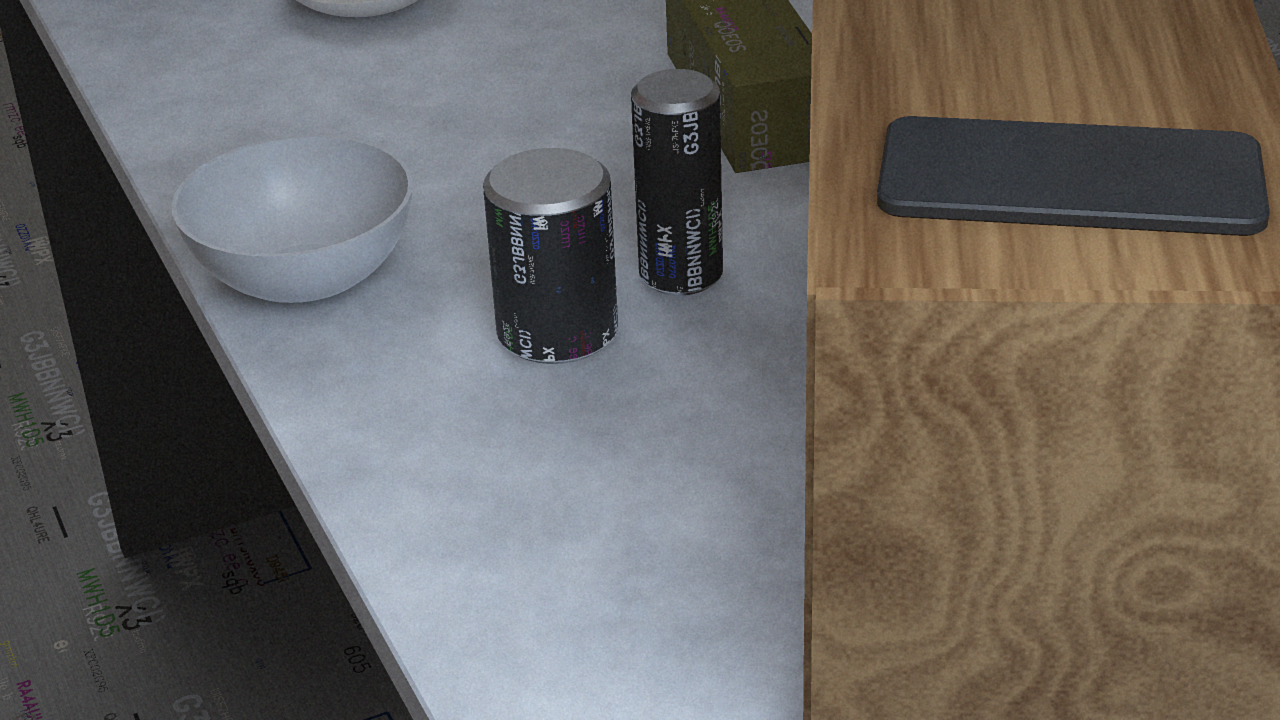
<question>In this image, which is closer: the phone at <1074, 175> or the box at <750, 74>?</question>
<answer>the phone</answer>
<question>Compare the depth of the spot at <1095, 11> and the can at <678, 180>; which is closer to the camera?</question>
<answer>the spot at <1095, 11></answer>
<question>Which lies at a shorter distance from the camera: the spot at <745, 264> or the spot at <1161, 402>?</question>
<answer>the spot at <1161, 402></answer>
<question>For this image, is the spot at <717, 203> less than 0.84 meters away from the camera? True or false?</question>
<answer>false</answer>
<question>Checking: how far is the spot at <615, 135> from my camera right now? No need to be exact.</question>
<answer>1.5 meters</answer>
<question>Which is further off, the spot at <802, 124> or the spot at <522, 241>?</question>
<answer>the spot at <802, 124></answer>
